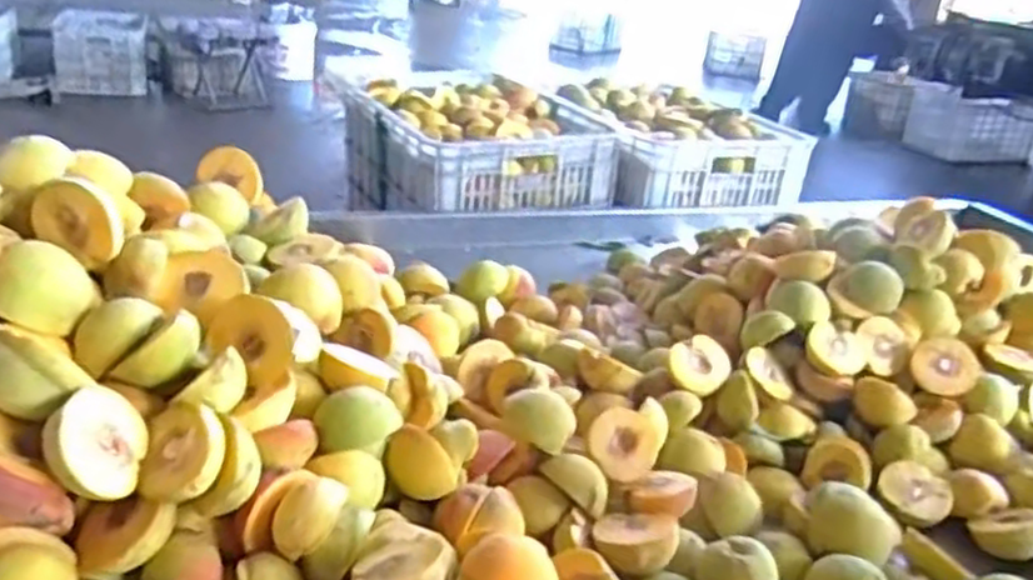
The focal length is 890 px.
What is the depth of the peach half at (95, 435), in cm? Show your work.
Edge pixels: (95, 384), (95, 500)
Actual size ≈ 6.7 cm
Apparent size = 500 - 384 = 116 px
Depth = focal length * actual size / apparent size = 890 * 6.7 / 116 = 51.4 cm
